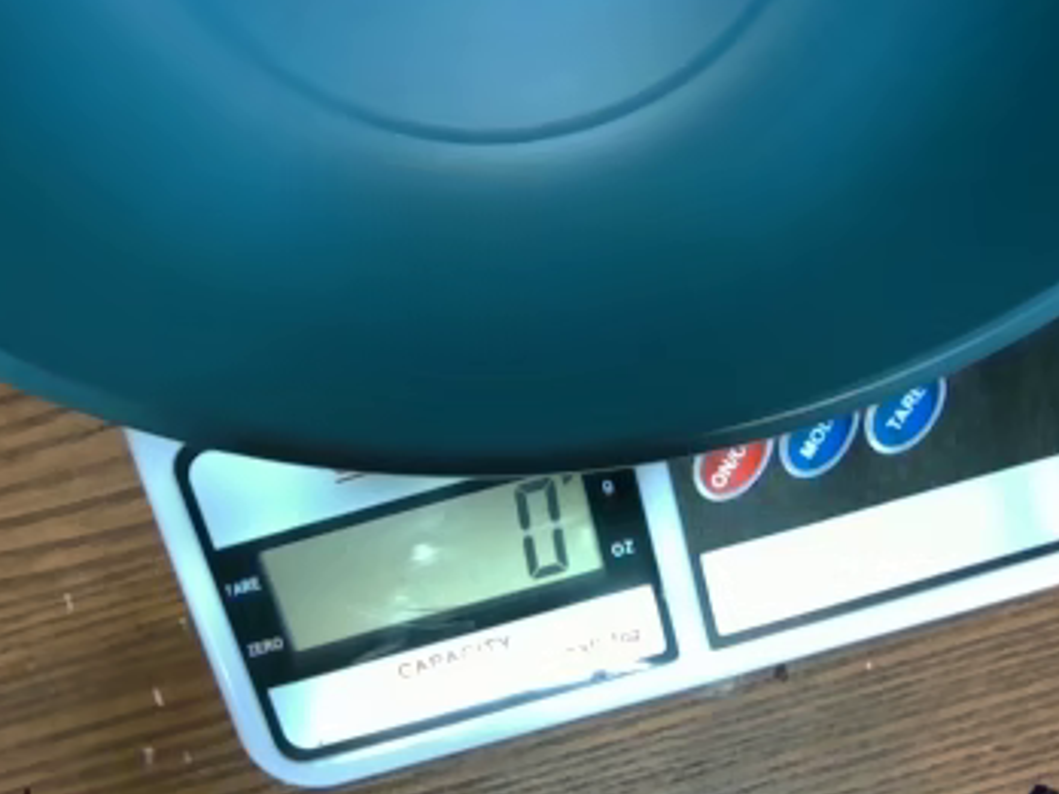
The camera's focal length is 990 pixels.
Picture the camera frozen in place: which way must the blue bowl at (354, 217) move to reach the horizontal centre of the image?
right

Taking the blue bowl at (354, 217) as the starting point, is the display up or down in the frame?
down

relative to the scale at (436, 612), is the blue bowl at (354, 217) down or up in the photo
up

